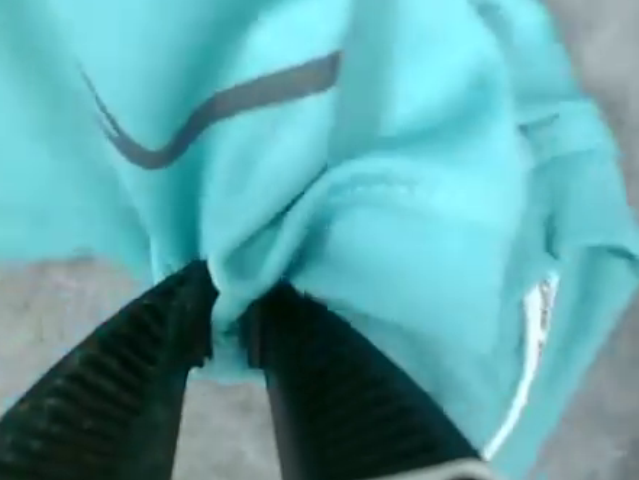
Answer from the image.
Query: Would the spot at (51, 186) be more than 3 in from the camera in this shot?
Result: yes
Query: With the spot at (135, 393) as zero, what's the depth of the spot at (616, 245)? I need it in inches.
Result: ~1.6 in
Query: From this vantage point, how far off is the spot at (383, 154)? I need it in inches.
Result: ~4.9 in
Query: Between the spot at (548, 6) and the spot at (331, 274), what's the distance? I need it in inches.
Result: ~2.6 in
